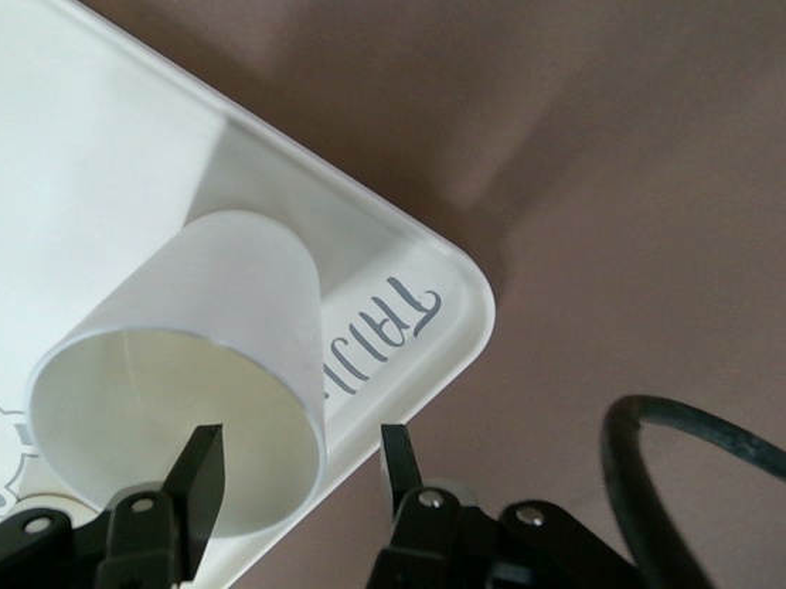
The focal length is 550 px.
Operator: how far do the fingers have to go forward to get to the tray at pixel (21, 191)
Robot: about 4.4 centimeters
Operator: Tell me the sideways offset of the tray at pixel (21, 191) relative to the end effector.
Robot: left 10.3 centimeters
